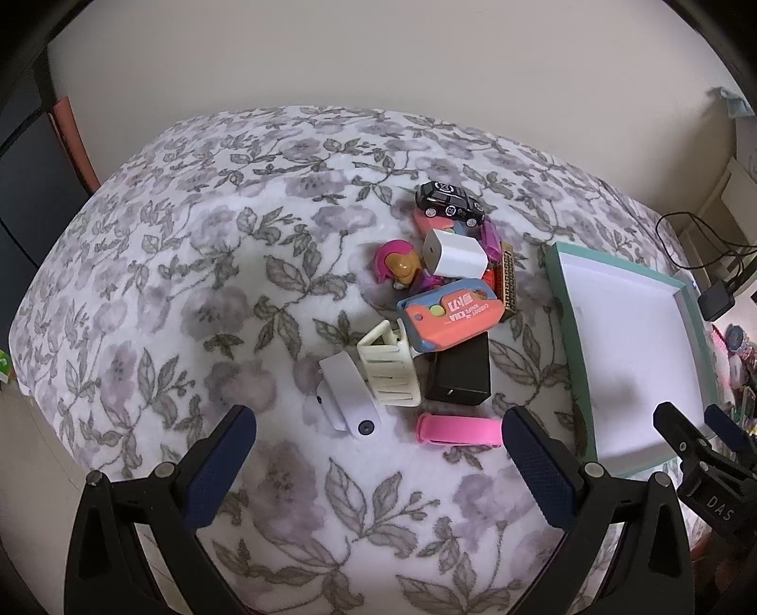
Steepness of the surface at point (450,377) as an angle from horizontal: 3°
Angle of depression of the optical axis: 59°
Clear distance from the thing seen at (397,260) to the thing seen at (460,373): 2.6 in
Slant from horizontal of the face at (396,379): 51°
